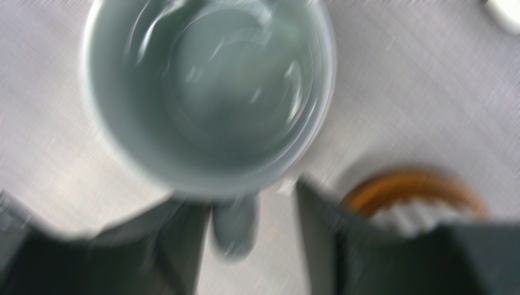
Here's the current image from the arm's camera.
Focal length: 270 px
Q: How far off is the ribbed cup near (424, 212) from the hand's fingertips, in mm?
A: 100mm
